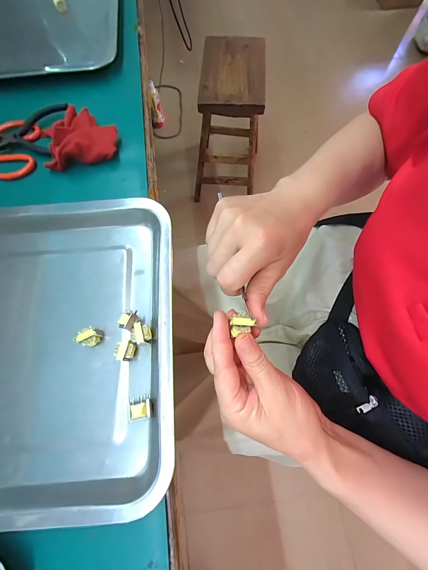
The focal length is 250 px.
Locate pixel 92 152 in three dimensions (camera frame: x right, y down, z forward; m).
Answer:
(-0.150, -0.164, 0.308)

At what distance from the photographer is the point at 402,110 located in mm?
245

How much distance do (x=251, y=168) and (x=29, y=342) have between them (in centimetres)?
94.8

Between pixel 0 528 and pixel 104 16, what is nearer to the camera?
pixel 0 528

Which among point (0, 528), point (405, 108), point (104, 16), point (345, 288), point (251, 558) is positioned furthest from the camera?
point (251, 558)

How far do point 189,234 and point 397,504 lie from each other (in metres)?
1.015

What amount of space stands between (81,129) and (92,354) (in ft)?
0.887

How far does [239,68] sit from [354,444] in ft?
3.297

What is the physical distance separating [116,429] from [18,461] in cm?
8.3

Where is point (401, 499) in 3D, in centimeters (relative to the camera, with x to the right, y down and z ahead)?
(15.0, 17.1, 19.9)

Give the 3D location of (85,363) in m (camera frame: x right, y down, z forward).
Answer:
(-0.126, 0.078, 0.245)

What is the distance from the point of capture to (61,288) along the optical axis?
26.8cm

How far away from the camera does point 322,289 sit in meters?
0.337

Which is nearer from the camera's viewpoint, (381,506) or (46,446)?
(381,506)

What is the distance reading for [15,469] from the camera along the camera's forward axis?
0.690 feet

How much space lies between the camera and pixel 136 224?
0.936 feet

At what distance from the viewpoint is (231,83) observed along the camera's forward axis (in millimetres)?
758

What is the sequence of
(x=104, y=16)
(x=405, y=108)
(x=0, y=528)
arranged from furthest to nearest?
(x=104, y=16) → (x=405, y=108) → (x=0, y=528)

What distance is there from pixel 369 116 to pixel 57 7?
540 mm

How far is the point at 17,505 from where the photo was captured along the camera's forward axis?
19.5cm

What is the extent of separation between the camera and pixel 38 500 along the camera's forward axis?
0.196m

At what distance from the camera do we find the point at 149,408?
217 mm

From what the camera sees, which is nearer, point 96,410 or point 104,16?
point 96,410
